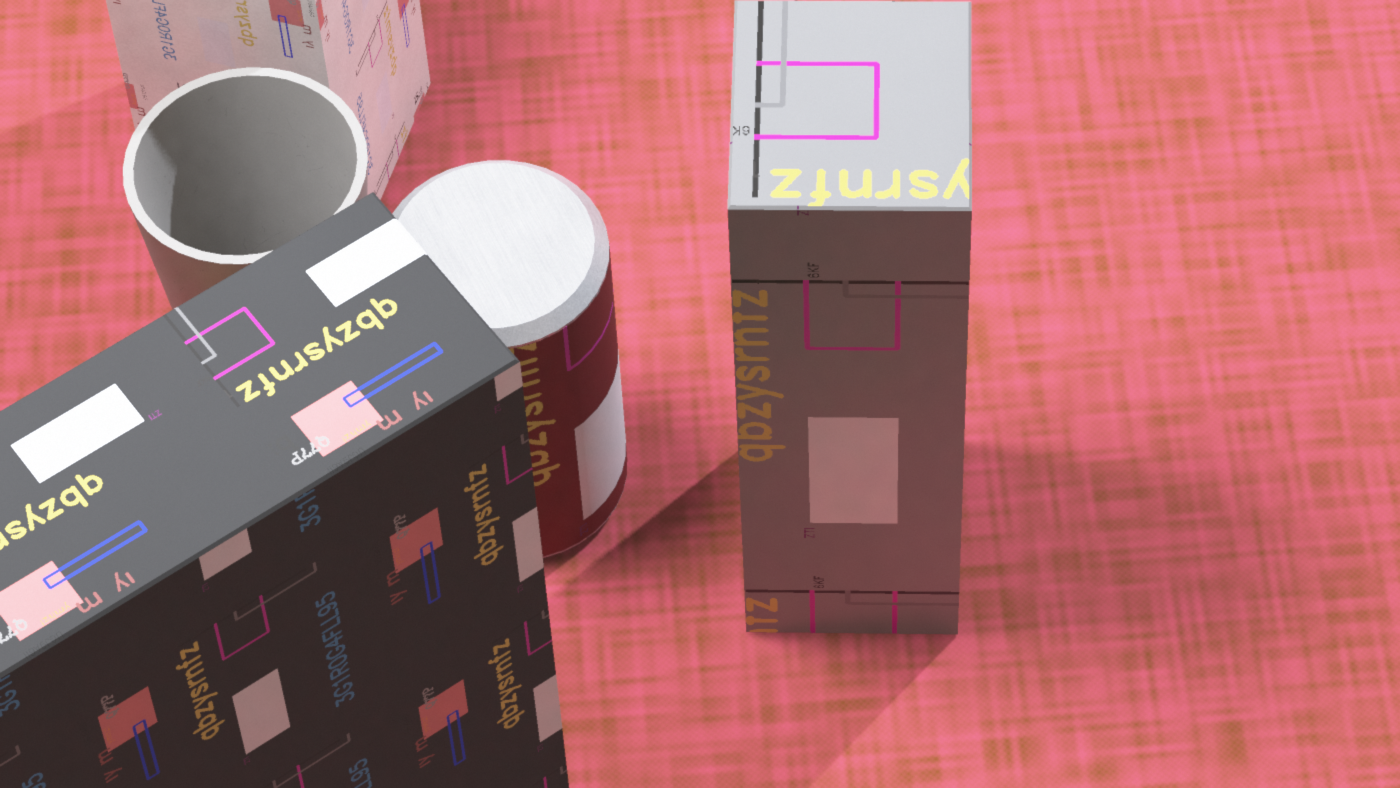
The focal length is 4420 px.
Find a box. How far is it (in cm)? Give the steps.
Pixel: (851, 310)
Edges: (732, 316), (967, 317)
Size in the image = sqrt((967 - 732)**2 + (317 - 316)**2) = 235 px
Physical size ~ 6.3 cm
Depth = focal length * physical size / size in the image = 4420 * 6.3 / 235 = 118.5 cm
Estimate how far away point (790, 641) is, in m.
1.32
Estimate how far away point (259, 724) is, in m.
1.05
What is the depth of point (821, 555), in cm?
128.7
